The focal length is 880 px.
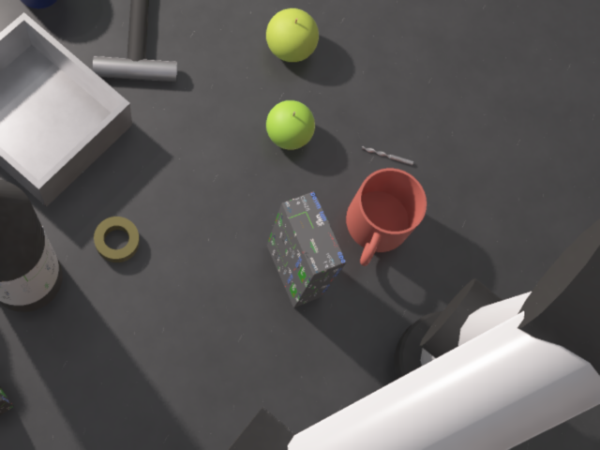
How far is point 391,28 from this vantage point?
49.90 inches

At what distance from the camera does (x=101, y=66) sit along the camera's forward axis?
3.809 ft

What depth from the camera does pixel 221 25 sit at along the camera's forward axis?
48.49 inches

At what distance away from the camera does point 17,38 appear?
114.0 centimetres

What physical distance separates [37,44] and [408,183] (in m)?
0.52

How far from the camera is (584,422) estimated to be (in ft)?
3.71

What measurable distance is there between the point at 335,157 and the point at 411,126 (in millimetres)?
121

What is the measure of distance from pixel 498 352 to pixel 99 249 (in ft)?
2.13

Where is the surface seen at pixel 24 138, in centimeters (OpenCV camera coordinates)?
(-35.8, -11.3, 114.0)

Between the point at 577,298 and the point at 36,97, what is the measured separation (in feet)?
2.77

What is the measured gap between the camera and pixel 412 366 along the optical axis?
3.563 feet

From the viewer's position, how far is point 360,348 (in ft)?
3.67

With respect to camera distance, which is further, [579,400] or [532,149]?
[532,149]

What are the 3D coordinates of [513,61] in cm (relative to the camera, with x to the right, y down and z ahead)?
(31.1, -23.8, 127.8)

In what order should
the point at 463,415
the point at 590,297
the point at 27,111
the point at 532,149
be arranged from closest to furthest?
the point at 590,297
the point at 463,415
the point at 27,111
the point at 532,149

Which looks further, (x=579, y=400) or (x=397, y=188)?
(x=397, y=188)

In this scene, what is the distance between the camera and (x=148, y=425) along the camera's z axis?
105.6 cm

